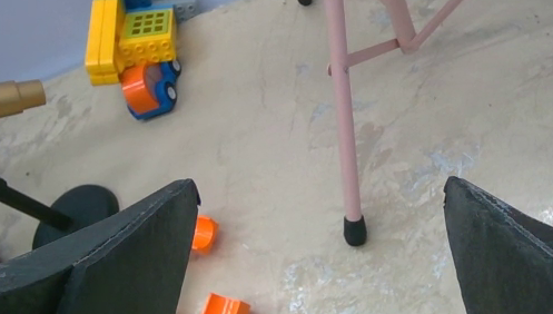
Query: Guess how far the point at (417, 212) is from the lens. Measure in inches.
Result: 16.3 in
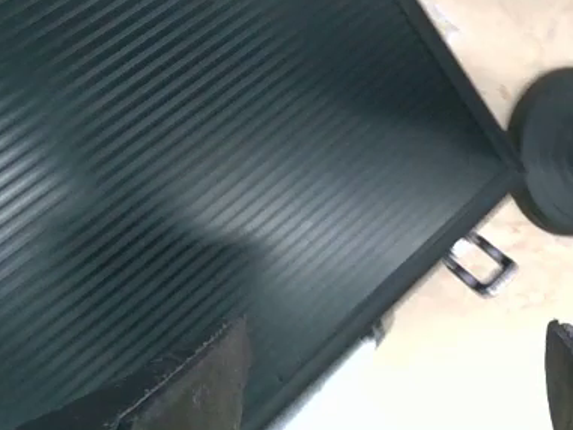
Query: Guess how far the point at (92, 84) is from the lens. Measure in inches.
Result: 10.3 in
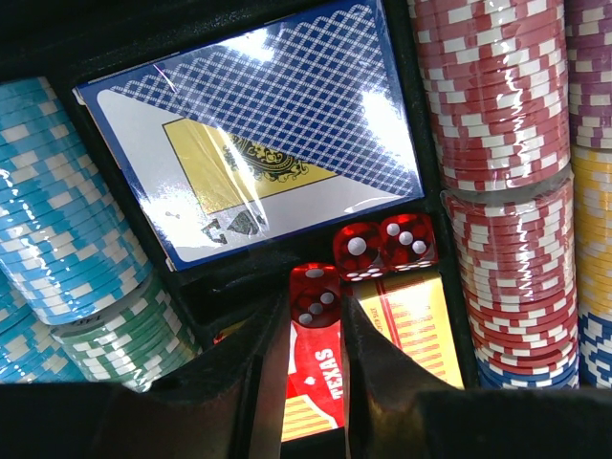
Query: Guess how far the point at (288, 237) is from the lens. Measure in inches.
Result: 5.6 in
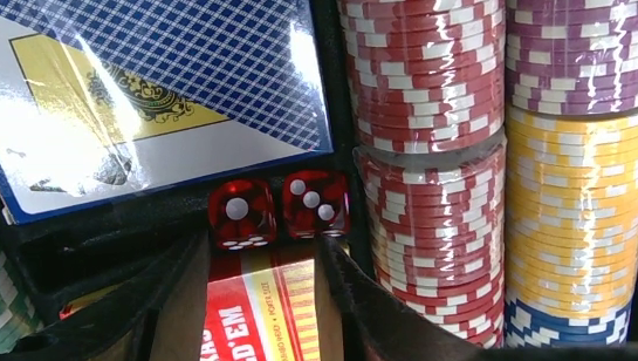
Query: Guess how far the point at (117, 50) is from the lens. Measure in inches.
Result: 4.6 in
